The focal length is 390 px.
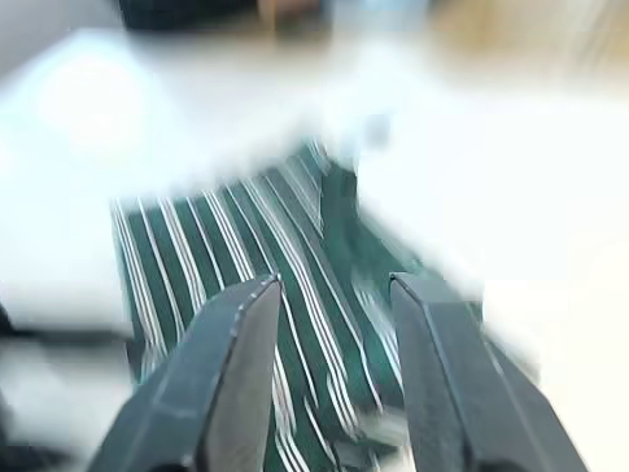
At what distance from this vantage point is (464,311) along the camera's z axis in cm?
7.1

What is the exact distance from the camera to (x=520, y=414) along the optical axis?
0.057 metres

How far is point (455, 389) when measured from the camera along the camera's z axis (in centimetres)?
5.9

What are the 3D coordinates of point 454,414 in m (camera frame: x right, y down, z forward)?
(0.021, 0.027, 0.057)

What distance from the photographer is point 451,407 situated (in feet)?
0.189

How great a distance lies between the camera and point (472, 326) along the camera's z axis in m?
0.068

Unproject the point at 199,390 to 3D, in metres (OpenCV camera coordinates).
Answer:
(-0.017, 0.023, 0.058)

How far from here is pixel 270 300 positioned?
0.086m

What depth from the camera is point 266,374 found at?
81 millimetres

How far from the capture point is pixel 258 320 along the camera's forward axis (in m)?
0.078
